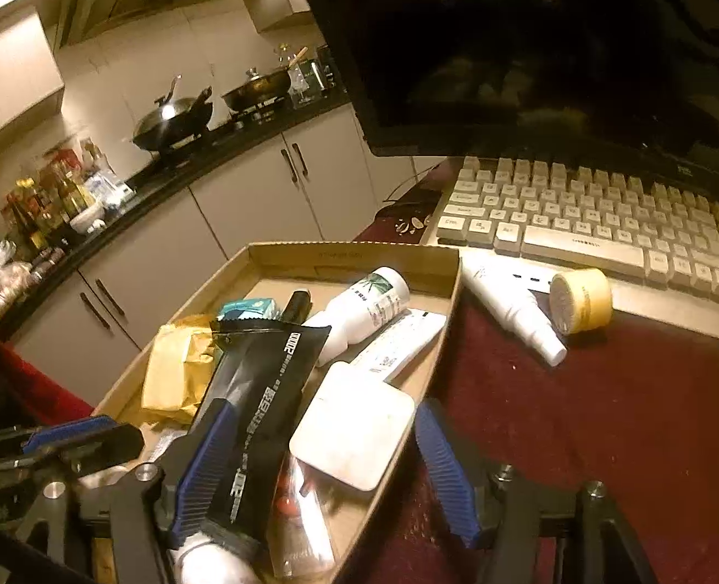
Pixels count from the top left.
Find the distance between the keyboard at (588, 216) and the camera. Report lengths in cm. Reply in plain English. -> Roughly 23.5 cm.
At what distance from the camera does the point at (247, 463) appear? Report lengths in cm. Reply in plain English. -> 12.9 cm, roughly.
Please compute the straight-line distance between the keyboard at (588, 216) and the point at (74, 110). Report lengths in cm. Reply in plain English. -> Roughly 149.8 cm in a straight line.
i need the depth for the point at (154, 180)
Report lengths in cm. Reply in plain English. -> The camera is 88.5 cm from the point at (154, 180).
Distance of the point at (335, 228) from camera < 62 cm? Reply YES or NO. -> NO
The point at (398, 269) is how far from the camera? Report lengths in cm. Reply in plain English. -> Roughly 25.8 cm.
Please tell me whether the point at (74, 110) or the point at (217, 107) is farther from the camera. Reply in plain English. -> That would be the point at (217, 107).
